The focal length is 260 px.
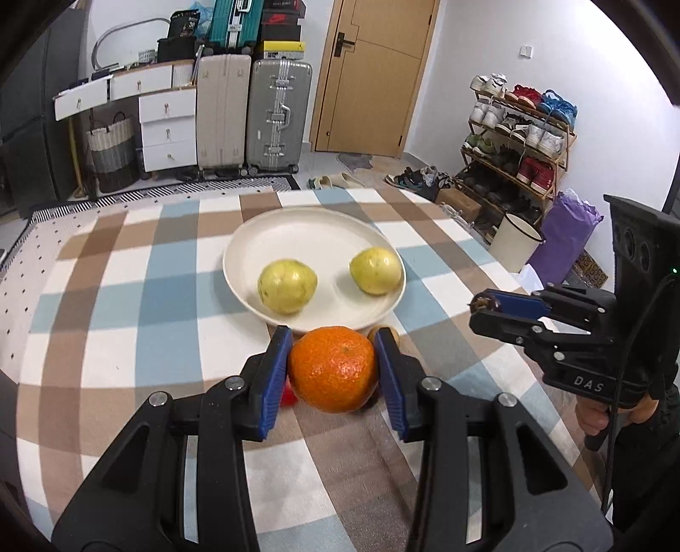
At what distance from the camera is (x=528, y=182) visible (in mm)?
1071

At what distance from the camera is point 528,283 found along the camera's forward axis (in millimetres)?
992

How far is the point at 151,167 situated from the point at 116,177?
26.3 cm

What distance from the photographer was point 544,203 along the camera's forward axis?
1050 mm

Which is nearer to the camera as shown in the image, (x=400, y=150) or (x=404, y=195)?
(x=404, y=195)

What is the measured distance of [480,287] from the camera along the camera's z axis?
331mm

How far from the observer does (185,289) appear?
0.244 m

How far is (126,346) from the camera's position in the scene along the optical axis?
0.177 m

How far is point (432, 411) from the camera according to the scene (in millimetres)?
68

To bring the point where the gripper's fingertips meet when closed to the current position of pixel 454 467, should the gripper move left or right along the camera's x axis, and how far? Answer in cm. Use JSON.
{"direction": "right", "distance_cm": 2.9}

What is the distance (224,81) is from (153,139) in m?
0.520

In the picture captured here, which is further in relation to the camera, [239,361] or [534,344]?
[239,361]

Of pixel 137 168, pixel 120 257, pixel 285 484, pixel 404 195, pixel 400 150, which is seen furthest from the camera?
pixel 400 150

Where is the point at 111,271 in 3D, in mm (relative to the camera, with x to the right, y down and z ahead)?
(-269, 6, 234)

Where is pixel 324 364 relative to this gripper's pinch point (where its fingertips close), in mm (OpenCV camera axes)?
(-3, 3, -34)

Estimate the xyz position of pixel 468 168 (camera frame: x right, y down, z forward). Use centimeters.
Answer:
(94.6, -68.1, 155.7)

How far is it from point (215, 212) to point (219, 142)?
1.242m

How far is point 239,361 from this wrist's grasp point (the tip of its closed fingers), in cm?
11.4

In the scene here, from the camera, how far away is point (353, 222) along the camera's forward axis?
0.348 metres

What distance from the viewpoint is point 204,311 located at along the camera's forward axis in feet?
0.752

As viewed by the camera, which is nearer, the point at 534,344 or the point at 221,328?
the point at 534,344

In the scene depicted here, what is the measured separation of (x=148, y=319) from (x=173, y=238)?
13.2 centimetres

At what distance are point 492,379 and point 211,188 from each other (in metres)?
1.490

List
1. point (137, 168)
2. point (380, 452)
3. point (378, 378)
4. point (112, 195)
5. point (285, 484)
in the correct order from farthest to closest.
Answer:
point (137, 168) → point (112, 195) → point (380, 452) → point (285, 484) → point (378, 378)

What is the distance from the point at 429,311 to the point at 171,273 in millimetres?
296

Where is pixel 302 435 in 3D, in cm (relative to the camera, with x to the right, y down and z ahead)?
(-2.2, 12.5, 16.3)

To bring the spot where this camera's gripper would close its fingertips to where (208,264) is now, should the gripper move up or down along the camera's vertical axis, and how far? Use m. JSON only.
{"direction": "up", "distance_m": 0.037}
